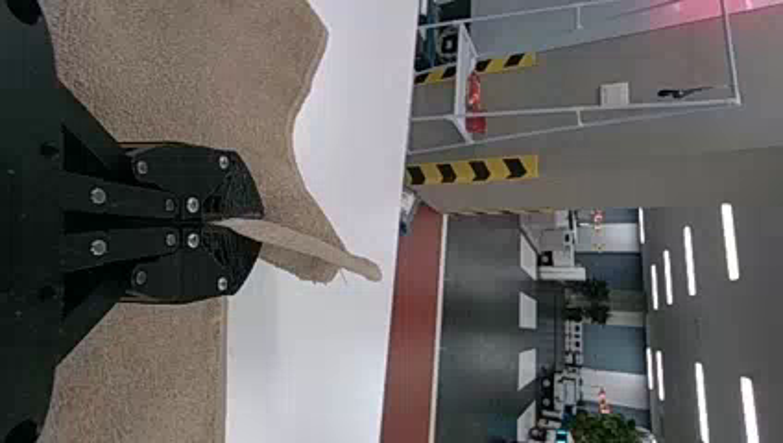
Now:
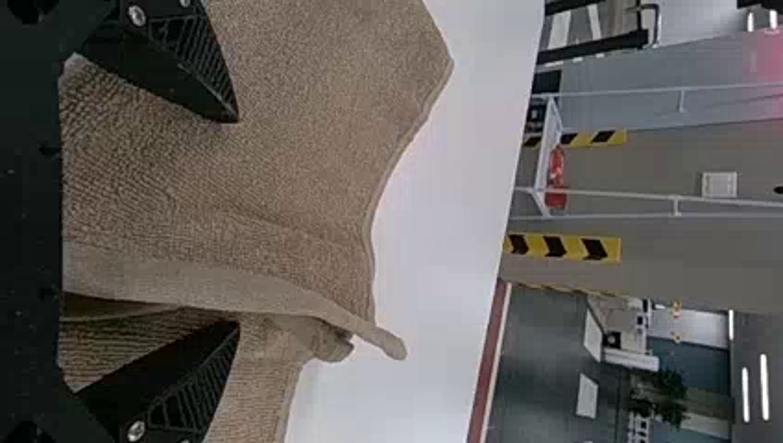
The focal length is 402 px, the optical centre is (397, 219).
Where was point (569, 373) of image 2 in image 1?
[509, 294]
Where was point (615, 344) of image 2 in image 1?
[548, 262]
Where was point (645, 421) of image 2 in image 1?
[578, 325]
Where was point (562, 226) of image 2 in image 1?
[485, 149]
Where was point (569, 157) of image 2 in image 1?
[485, 83]
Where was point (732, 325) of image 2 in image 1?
[642, 231]
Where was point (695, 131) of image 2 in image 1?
[593, 47]
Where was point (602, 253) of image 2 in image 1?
[522, 170]
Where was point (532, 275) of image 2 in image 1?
[464, 202]
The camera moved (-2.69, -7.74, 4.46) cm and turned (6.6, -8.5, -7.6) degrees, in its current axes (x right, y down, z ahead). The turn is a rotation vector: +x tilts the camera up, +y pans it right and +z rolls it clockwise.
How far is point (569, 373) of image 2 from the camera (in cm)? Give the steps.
Same point in image 1: (509, 294)
Lens distortion: small
Corrected for the turn = (509, 294) rotated by (-6.6, 8.5, 7.6) degrees = (566, 368)
Shift in y = 368 − 373 = -5 px, too small to triangulate
Depth by eye ≈ 508.1 cm
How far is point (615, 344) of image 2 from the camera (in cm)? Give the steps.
Same point in image 1: (548, 262)
Lens distortion: small
Corrected for the turn = (548, 262) rotated by (-6.6, 8.5, 7.6) degrees = (614, 340)
Shift in y = 340 − 344 = -4 px, too small to triangulate
Depth by eye ≈ 801.4 cm
